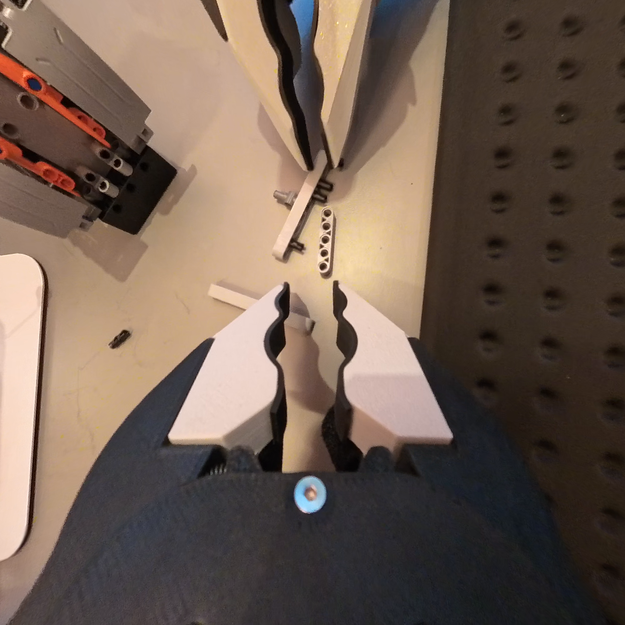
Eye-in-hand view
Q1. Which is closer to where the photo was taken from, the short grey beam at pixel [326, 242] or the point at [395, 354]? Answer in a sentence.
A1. Looking at the short grey beam at pixel [326, 242] and the point at [395, 354], the camera sits closer to the point at [395, 354].

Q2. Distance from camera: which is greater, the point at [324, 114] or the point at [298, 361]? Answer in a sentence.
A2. When the point at [324, 114] and the point at [298, 361] are compared by camera distance, the farther is the point at [298, 361].

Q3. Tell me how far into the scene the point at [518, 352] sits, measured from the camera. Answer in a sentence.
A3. The distance from the camera to the point at [518, 352] is 11.6cm.

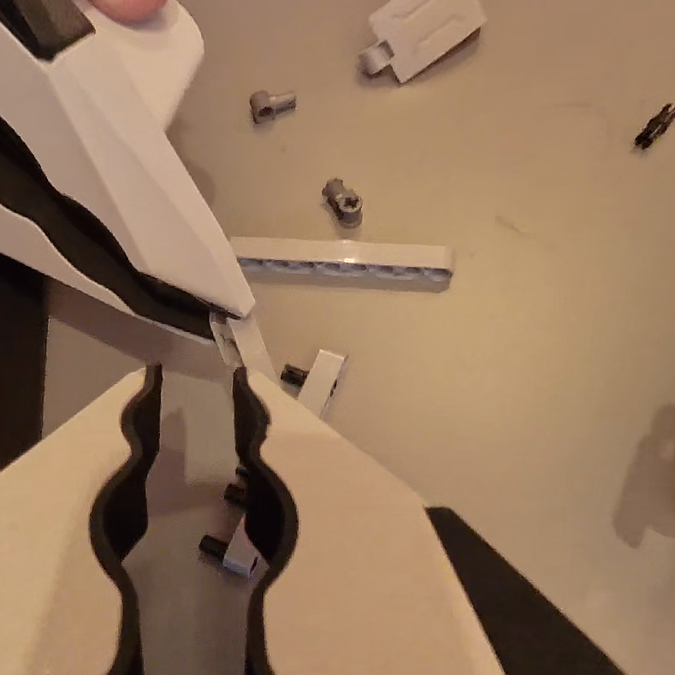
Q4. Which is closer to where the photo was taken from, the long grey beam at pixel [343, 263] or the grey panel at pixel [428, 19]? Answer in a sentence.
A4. Looking at the long grey beam at pixel [343, 263] and the grey panel at pixel [428, 19], the camera sits closer to the long grey beam.

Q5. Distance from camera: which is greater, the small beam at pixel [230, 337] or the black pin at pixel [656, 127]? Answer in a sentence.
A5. When the small beam at pixel [230, 337] and the black pin at pixel [656, 127] are compared by camera distance, the farther is the black pin.

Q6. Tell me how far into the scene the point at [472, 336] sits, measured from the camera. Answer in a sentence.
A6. The distance from the camera to the point at [472, 336] is 21.7cm.

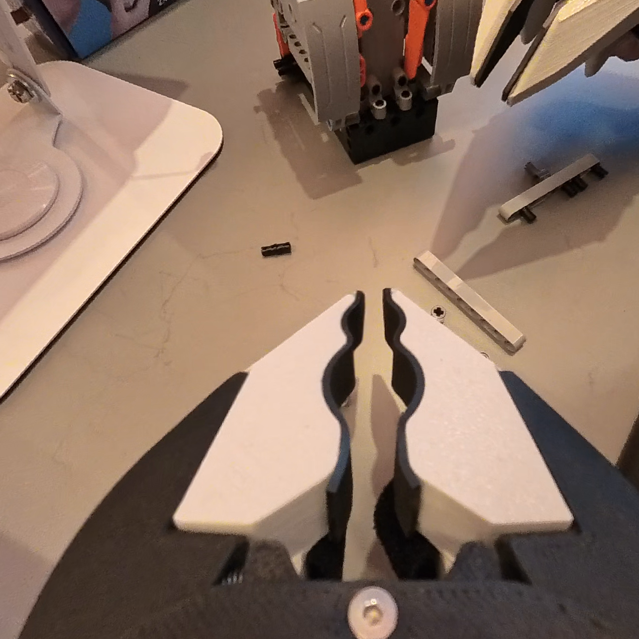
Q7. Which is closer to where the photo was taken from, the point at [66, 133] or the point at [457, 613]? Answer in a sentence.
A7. Looking at the point at [66, 133] and the point at [457, 613], the camera sits closer to the point at [457, 613].

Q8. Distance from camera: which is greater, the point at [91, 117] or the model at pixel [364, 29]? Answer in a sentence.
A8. When the point at [91, 117] and the model at pixel [364, 29] are compared by camera distance, the farther is the point at [91, 117].

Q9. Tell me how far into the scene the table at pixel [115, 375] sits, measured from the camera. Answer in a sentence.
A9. The distance from the camera to the table at pixel [115, 375] is 21.2cm.

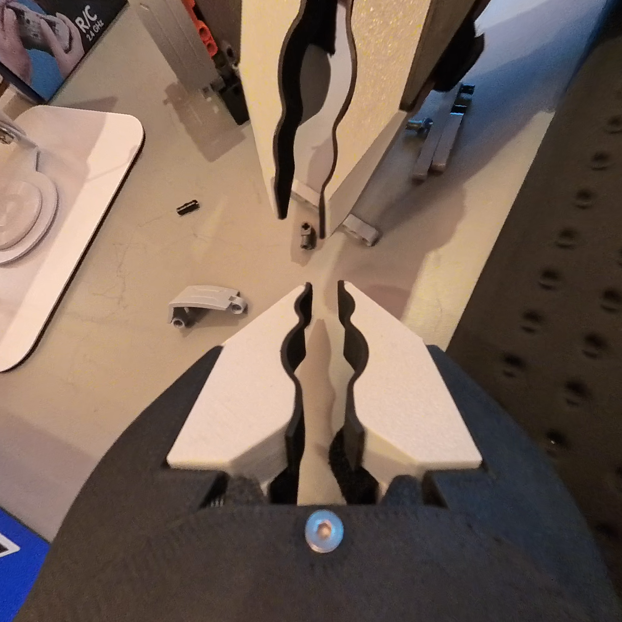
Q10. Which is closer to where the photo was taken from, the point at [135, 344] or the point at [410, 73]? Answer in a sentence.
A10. Looking at the point at [135, 344] and the point at [410, 73], the camera sits closer to the point at [410, 73].

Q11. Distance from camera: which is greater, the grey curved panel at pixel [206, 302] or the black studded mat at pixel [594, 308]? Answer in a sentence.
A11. When the grey curved panel at pixel [206, 302] and the black studded mat at pixel [594, 308] are compared by camera distance, the farther is the grey curved panel.

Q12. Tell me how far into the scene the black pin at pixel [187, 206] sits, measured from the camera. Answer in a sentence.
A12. The distance from the camera to the black pin at pixel [187, 206] is 22.5cm.

